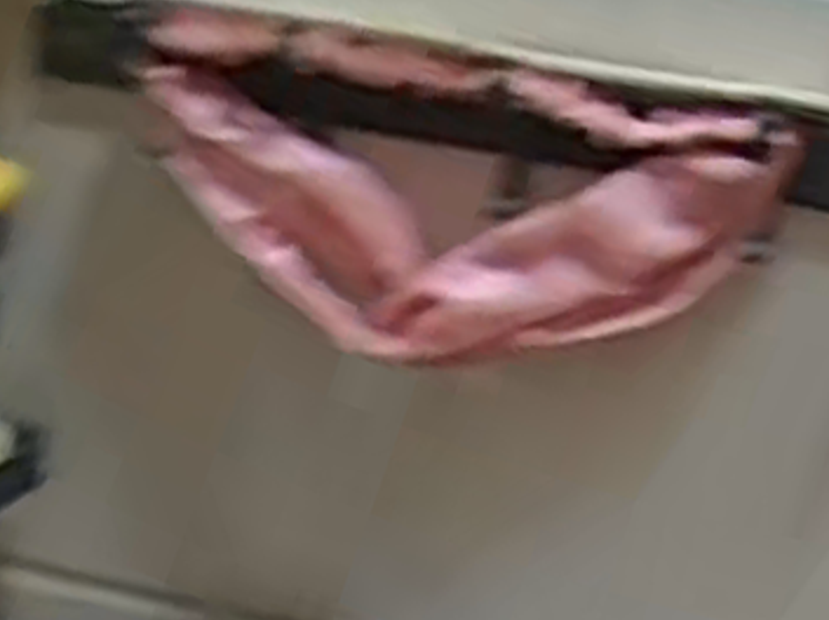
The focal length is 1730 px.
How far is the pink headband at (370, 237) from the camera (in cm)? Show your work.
Opposite edges: (142, 81), (774, 218)
True span ~ 21.1 cm
Apparent span = sqrt((774 - 142)**2 + (218 - 81)**2) = 647 px
Distance from the camera = focal length * true span / apparent span = 1730 * 21.1 / 647 = 56.4 cm
